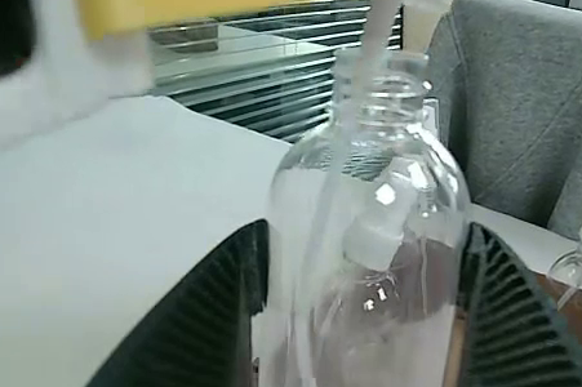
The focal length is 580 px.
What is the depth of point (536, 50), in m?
0.478
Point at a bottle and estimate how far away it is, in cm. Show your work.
Pixel: (358, 319)
Edges: (270, 261), (457, 276)
Span in the image = √((457 - 270)² + (276 - 261)²) = 188 px
Real span ≈ 4.1 cm
Distance from the camera = focal length · real span / span in the image = 580 · 4.1 / 188 = 12.6 cm
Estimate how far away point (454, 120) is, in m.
0.580
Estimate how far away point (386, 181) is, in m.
0.118
